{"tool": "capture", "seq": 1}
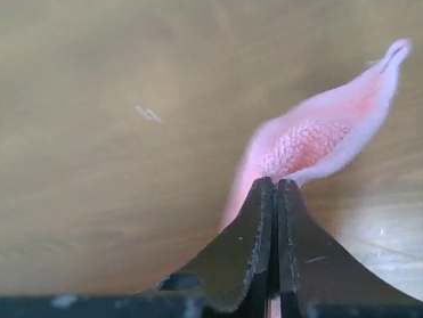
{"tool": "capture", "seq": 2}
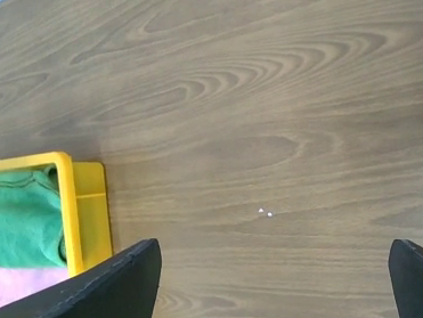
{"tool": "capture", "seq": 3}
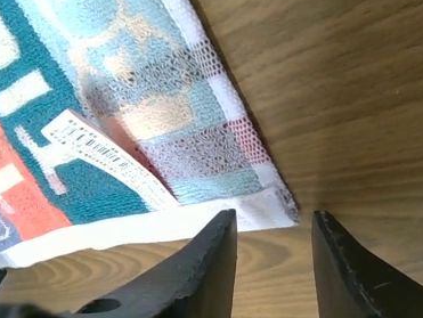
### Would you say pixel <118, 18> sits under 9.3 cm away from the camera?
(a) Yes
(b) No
b

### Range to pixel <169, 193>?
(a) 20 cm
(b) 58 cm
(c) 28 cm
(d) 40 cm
a

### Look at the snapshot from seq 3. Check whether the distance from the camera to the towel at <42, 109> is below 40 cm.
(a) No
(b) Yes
b

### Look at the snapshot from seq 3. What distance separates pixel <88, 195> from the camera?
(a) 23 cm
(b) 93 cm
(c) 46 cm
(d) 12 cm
a

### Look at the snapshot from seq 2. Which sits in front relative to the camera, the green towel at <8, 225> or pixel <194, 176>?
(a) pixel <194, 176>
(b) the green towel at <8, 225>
a

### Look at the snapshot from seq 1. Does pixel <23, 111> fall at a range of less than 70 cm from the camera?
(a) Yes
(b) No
a

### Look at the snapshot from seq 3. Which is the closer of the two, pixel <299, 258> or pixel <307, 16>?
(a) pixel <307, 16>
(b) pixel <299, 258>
a

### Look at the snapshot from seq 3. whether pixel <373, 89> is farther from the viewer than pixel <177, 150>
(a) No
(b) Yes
a

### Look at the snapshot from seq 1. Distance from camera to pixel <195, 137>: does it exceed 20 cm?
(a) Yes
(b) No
a

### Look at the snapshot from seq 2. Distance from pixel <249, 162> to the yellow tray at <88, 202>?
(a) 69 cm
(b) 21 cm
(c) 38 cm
b

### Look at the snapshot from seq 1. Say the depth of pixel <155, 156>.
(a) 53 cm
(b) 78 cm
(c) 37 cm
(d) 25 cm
c

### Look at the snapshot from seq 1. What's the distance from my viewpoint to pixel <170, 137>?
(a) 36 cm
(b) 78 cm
a

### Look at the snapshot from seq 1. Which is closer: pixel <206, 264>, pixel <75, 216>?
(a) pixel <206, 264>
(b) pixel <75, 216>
a

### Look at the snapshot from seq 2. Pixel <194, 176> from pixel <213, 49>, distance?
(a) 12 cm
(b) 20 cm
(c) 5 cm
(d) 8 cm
a

